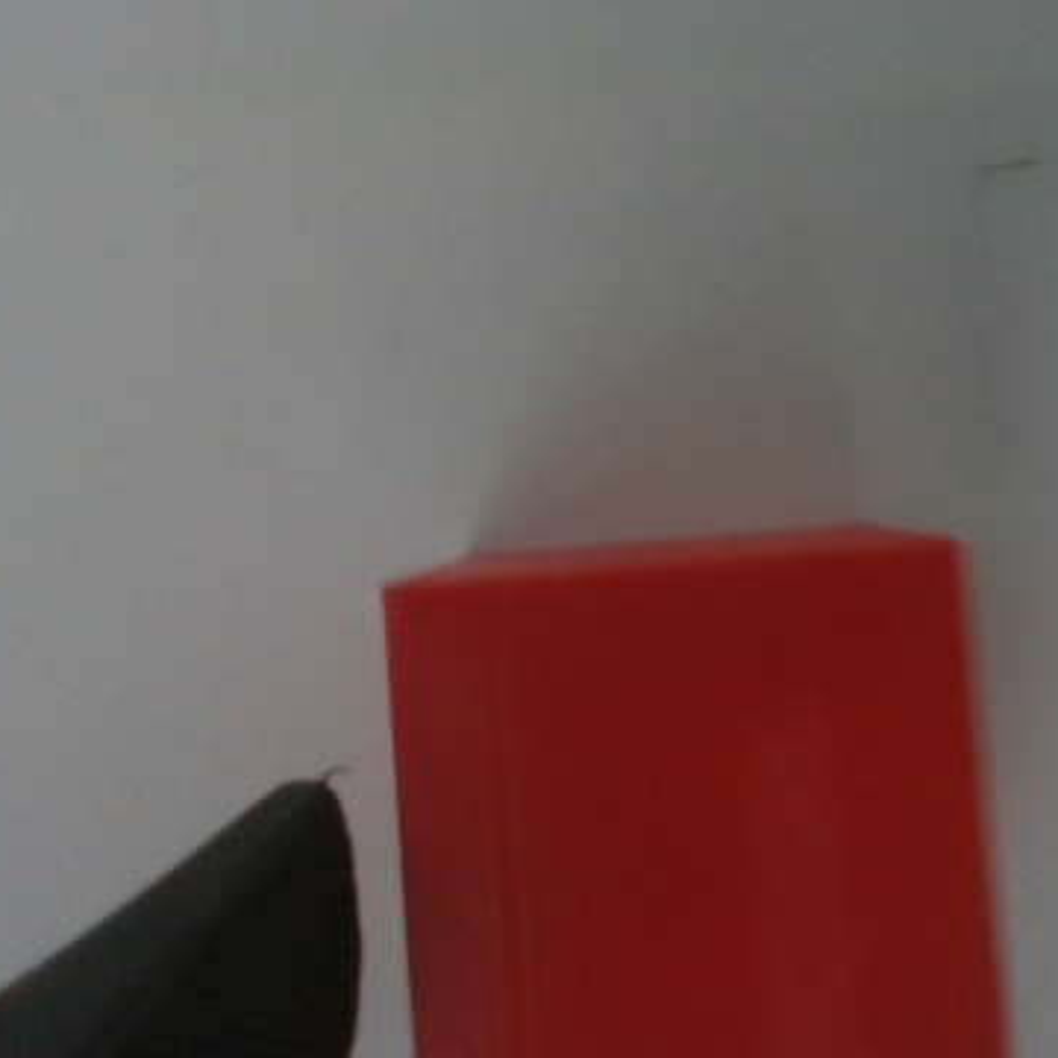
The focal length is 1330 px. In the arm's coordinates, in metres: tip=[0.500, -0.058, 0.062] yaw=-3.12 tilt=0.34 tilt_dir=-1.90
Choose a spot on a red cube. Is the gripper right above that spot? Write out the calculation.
Red cube: at (689, 792)
Where the gripper would land: (736, 832)
Gap right in the image ≈ -0.004 m
Gap up in the image ≈ 0.004 m
Image right, in the arm's axes = (cos(yaw), sin(yaw)) = (cos(-3.12), sin(-3.12)) = (-1.000, -0.022)
Image up, in the arm's axes = (-sin(yaw), cos(yaw)) = (0.022, -1.000)
Move = gap right × image right + gap up × image up = -0.004 × (-1.000, -0.022) + 0.004 × (0.022, -1.000) = (0.004, -0.004) m
Goal = tip + move = (0.500, -0.058) + (0.004, -0.004) = (0.504, -0.062) m
Distance to move = √(0.004² + (-0.004)²) = 0.006 m
Lined up (within 0.02 m)? 0.006 < 0.02, so yes
